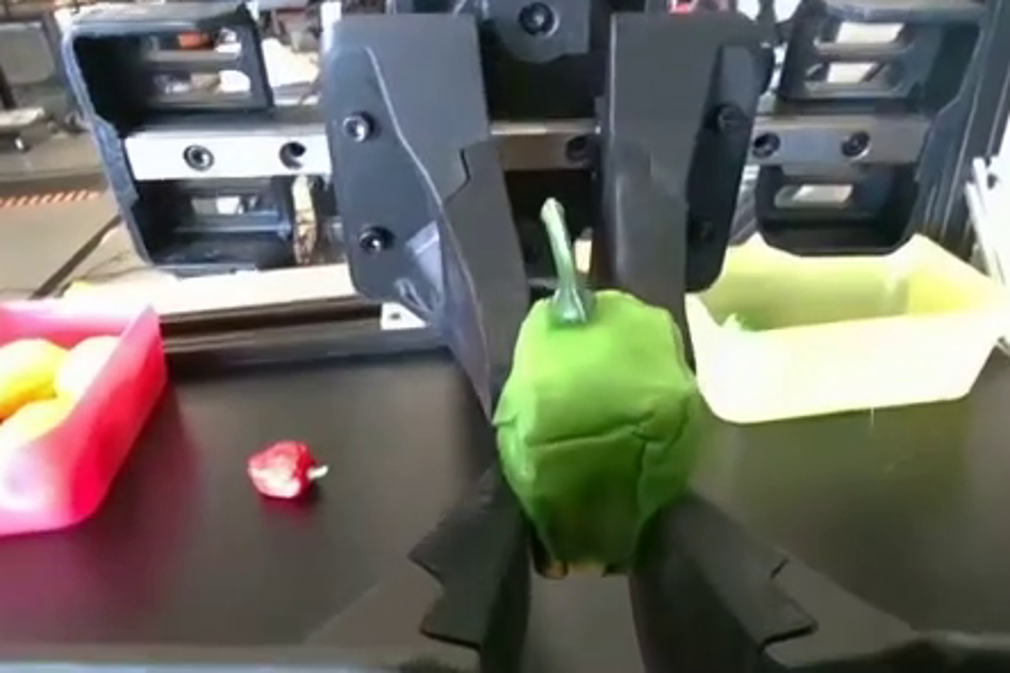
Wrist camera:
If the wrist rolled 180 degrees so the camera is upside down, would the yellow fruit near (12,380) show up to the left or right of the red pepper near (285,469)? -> Right
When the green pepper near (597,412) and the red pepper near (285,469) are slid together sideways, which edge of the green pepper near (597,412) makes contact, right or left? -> Left
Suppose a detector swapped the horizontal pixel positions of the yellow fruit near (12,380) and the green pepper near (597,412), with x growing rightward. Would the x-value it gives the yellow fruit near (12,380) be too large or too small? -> Too large
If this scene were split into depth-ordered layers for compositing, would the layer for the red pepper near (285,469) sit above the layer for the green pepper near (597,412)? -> No
